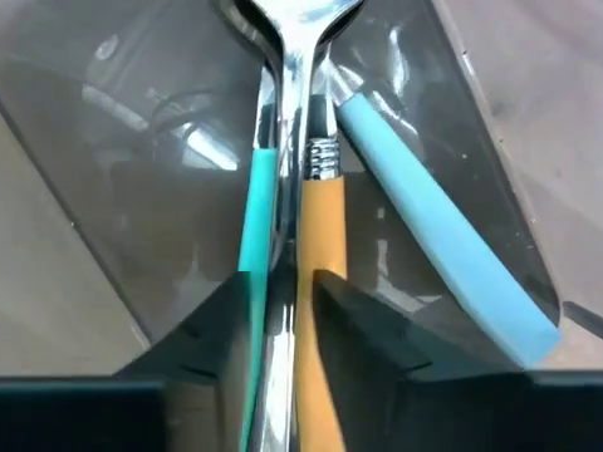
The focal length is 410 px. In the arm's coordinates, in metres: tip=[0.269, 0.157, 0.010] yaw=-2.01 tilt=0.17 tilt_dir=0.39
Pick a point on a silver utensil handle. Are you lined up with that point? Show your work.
Silver utensil handle: pixel (288, 150)
Spot straight below the gripper: (290, 292)
Error right in the image ≈ -0.002 m
Error up in the image ≈ 0.038 m
Image right, in the arm's axes = (cos(yaw), sin(yaw)) = (cos(-2.01), sin(-2.01)) = (-0.425, -0.905)
Image up, in the arm's axes = (-sin(yaw), cos(yaw)) = (0.905, -0.425)
Move = error right * image right + error up * image up = -0.002 * (-0.425, -0.905) + 0.038 * (0.905, -0.425) = (0.035, -0.014) m
New position = tip + move = (0.269, 0.157) + (0.035, -0.014) = (0.304, 0.143) m
Length of the move = sqrt(0.035^2 + (-0.014)^2) = 0.038 m
Lined up (within 0.02 m)? 0.038 >= 0.02, so no
